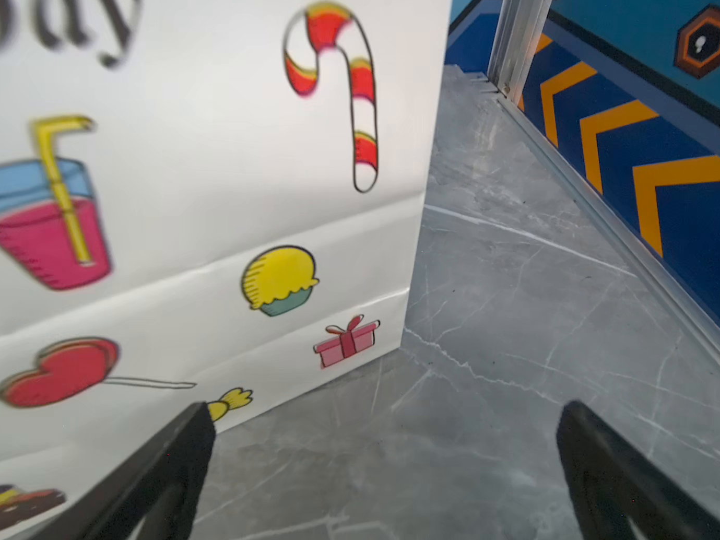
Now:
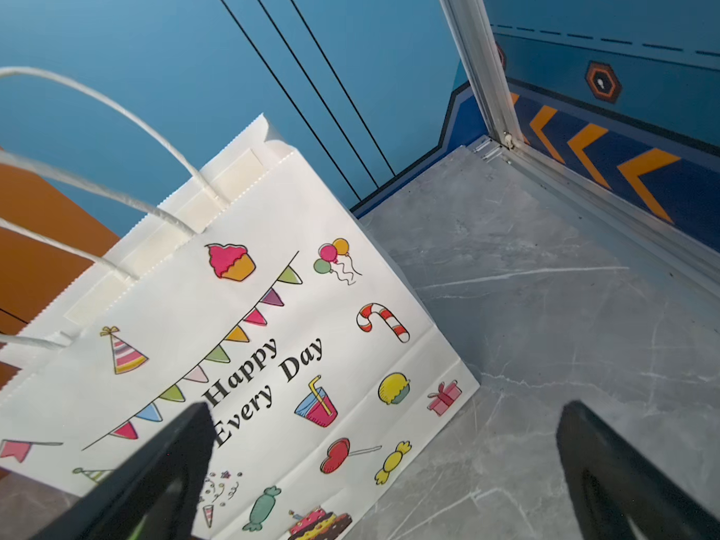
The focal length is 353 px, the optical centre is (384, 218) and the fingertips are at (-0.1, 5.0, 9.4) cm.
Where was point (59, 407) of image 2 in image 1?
out of view
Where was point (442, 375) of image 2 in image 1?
[369, 302]
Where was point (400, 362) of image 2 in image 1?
[323, 231]
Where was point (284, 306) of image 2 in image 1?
out of view
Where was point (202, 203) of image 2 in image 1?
out of view
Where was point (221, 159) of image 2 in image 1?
out of view
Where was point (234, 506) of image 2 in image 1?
out of view
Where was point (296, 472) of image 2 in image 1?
out of view
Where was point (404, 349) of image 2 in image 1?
[348, 207]
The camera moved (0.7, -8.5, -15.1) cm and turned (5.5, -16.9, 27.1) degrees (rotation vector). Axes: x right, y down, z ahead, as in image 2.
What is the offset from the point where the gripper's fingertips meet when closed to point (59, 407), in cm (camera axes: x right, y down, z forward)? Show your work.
Same point in image 1: out of view, so can't triangulate
Depth by eye ≈ 17.2 cm
Right of the camera ≈ -15.9 cm
Down from the camera ≈ 8.7 cm
Offset = (right, down, depth) − fingertips = (-15.9, 8.7, 17.2) − (-0.1, 5.0, 9.4) = (-15.8, 3.7, 7.8) cm
Between the fingers? no
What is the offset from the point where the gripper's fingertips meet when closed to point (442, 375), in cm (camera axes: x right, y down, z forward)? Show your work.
Same point in image 1: (369, 302)
Lens distortion: small
Without the rotation = (369, 302) rotated by (-5.5, 16.9, -27.1) degrees = (525, 315)
Disparity in x = 525 − 442 = 83 px
Pixels from centre = 525 − 384 = 141 px
Depth = (focal length × move right − pixels from centre × move ahead) / disparity = (353 × 0.7 − 141 × (-15.1)) / 83 = (247.1 − (-2129.1)) / 83 = 2376.2 / 83 = 28.6 cm
Right of the camera ≈ 4.7 cm
Down from the camera ≈ 12.0 cm
Offset = (right, down, depth) − fingertips = (4.7, 12.0, 28.6) − (-0.1, 5.0, 9.4) = (4.8, 7.0, 19.2) cm
Between the fingers? no
